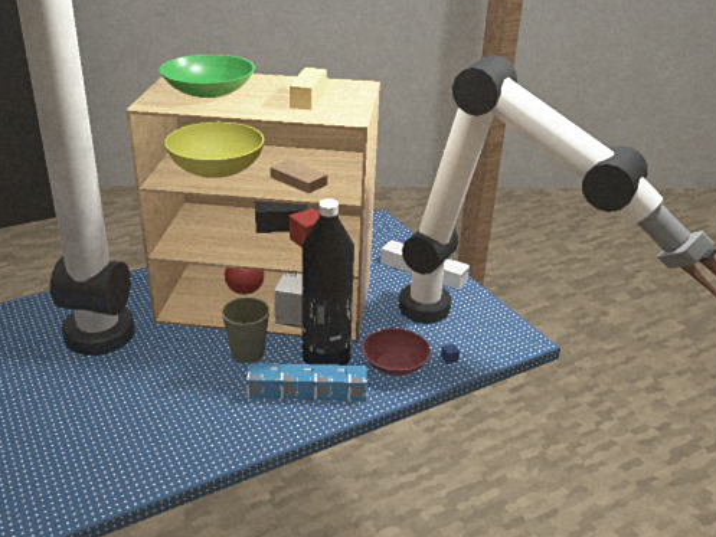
Measure how far the bowl @ (208, 72) and the block @ (307, 88) are from each other. Use m. -> 0.23 m
From where this photo was taken, how far away is the block @ (307, 88) in m? -> 1.24 m
How far is the bowl @ (208, 72) from where the picture was taken in m? -> 1.37 m
